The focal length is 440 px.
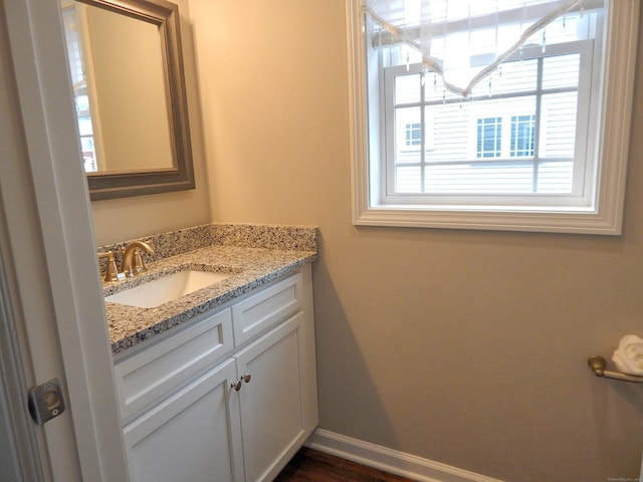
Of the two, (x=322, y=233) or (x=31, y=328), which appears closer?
(x=31, y=328)

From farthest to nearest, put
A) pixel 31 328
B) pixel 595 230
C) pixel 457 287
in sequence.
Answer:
pixel 457 287 > pixel 595 230 > pixel 31 328

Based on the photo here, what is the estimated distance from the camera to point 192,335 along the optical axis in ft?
4.01

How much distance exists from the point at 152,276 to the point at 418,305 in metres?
0.98

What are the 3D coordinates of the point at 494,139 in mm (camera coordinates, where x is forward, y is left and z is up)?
(1538, -609, 358)

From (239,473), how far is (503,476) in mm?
971

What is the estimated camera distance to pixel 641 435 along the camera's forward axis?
1.38 m

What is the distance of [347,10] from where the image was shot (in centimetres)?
154

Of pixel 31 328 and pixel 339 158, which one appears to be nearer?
pixel 31 328

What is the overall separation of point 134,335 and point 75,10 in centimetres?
114

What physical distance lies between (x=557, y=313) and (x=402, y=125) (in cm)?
86

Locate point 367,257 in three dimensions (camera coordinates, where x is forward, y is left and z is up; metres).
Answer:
(1.70, -0.18, -0.06)

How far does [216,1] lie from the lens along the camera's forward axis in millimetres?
1762

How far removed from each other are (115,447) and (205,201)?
1.40 meters

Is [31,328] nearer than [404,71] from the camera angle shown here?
Yes

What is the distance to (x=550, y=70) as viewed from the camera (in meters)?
1.42

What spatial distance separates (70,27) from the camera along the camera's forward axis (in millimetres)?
1441

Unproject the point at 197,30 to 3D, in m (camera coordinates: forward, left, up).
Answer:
(1.84, 0.52, 0.88)

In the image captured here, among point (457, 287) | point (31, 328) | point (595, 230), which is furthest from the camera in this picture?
point (457, 287)

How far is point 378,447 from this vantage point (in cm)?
184

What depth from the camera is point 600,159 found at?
4.23ft

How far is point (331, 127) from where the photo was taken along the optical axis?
1.66 metres

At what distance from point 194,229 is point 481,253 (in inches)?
46.1
